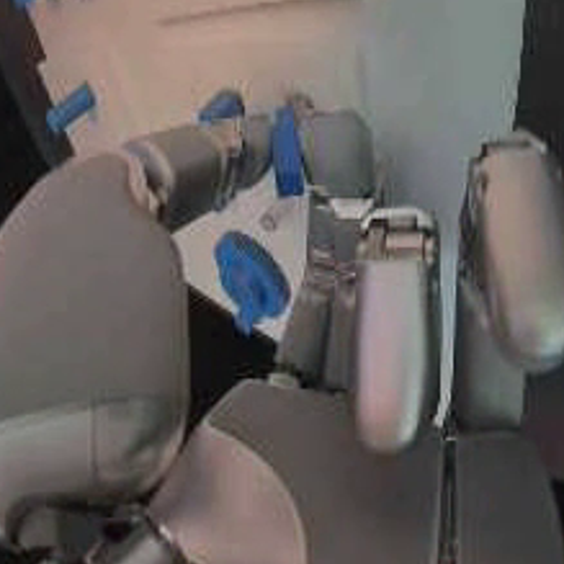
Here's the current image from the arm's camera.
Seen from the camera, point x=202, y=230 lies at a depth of 0.242 m.
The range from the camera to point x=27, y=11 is 0.228 m.
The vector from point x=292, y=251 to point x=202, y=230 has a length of 0.079 m.
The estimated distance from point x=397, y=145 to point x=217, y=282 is 0.190 m.
